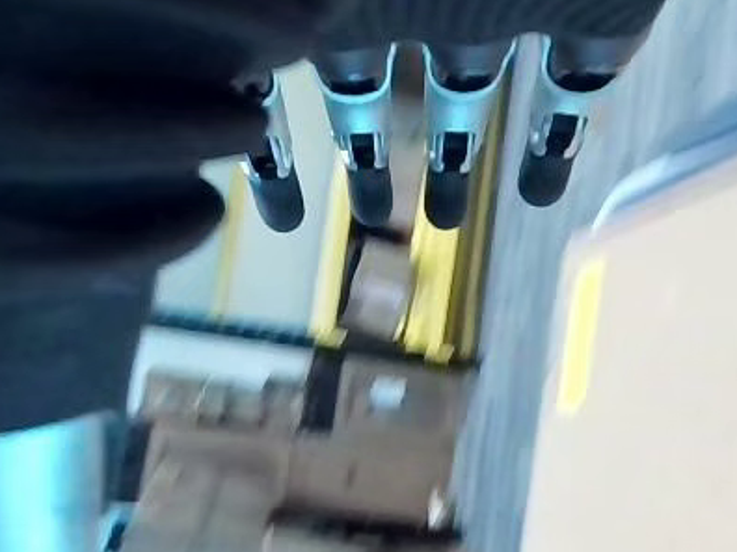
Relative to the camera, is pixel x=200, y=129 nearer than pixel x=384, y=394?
Yep
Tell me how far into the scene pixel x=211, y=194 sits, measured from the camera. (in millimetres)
76 millimeters
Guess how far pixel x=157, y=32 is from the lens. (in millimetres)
59 millimeters
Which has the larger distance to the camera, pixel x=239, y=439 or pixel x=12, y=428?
Pixel x=239, y=439
